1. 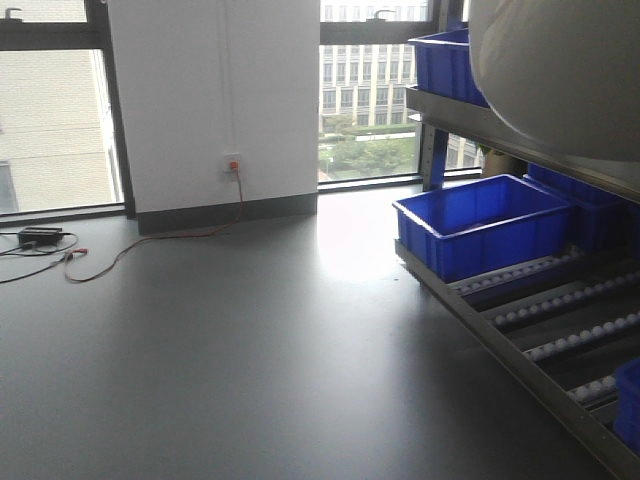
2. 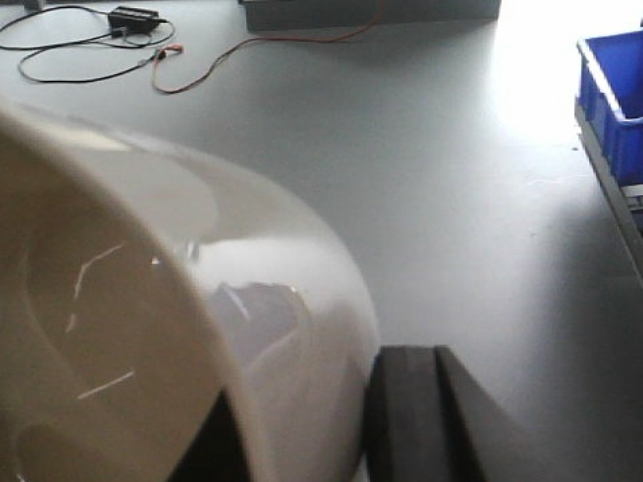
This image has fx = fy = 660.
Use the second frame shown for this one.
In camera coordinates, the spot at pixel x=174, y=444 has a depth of 17 centimeters.
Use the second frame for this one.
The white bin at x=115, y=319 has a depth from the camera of 17 centimeters.
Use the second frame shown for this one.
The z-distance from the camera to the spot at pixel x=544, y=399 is 123 centimeters.
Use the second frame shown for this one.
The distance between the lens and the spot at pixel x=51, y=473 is 18 centimeters.
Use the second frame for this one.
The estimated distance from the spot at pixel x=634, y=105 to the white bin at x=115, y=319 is 161 centimeters.
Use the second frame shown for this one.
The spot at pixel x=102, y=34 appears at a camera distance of 243 centimeters.
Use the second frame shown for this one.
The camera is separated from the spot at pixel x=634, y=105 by 153 centimeters.
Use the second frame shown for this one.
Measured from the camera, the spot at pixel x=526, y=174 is 168 centimeters away.
